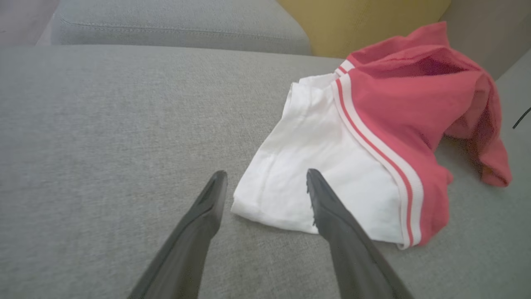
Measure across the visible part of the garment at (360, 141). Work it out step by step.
Real size ≈ 16.2 cm
Edge pixels: (325, 75), (415, 244)
Size in the image = √((415 − 325)² + (244 − 75)²) = 191 px
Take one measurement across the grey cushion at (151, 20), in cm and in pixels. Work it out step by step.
Real size ≈ 52.3 cm
Edge pixels: (54, 17), (301, 27)
Size in the image = √((301 − 54)² + (27 − 17)²) = 247 px
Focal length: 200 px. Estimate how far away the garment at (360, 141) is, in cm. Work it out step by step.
Depth = focal length × real size / size in the image = 200 × 16.2 / 191 = 17.0 cm
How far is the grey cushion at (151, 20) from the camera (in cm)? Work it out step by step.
Depth = focal length × real size / size in the image = 200 × 52.3 / 247 = 42.3 cm
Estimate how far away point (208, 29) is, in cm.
39.9
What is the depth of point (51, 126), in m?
0.13
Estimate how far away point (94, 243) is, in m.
0.10
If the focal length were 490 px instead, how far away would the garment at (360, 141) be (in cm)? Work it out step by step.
Depth = focal length × real size / size in the image = 490 × 16.2 / 191 = 41.6 cm
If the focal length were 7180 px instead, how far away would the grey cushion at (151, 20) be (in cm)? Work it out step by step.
Depth = focal length × real size / size in the image = 7180 × 52.3 / 247 = 1520.3 cm
